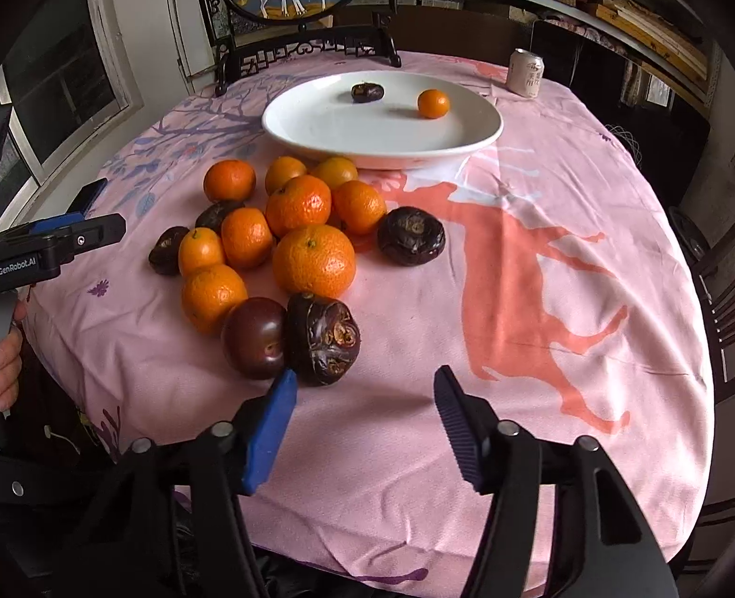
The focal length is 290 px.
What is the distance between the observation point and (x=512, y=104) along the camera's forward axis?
1.046 ft

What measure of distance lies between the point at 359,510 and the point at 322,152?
226 millimetres

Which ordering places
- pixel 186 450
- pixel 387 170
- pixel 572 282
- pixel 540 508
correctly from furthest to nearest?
1. pixel 387 170
2. pixel 572 282
3. pixel 540 508
4. pixel 186 450

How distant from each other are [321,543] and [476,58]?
133.5 centimetres

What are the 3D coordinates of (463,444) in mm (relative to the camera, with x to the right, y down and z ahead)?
(30, 45, 79)

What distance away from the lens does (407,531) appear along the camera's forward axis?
95 millimetres

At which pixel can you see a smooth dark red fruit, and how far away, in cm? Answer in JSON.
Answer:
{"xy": [255, 337], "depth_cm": 12.2}

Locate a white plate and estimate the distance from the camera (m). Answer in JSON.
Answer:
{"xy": [323, 126], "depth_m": 0.276}

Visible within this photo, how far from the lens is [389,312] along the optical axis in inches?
6.45

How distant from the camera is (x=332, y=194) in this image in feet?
0.597

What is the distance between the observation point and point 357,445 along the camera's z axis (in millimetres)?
119

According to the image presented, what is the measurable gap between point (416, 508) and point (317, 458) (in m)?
0.050

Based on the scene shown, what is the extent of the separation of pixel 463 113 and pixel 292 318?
1.022 ft

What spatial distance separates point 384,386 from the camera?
0.138m

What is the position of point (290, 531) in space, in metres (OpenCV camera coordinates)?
(-0.034, 0.103, 0.095)

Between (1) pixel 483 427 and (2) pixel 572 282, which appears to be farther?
(2) pixel 572 282

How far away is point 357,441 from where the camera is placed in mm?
120

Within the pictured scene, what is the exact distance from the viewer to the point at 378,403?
132 millimetres

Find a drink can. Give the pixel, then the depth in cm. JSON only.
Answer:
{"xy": [526, 73], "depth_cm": 33.4}

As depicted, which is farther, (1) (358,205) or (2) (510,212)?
(2) (510,212)
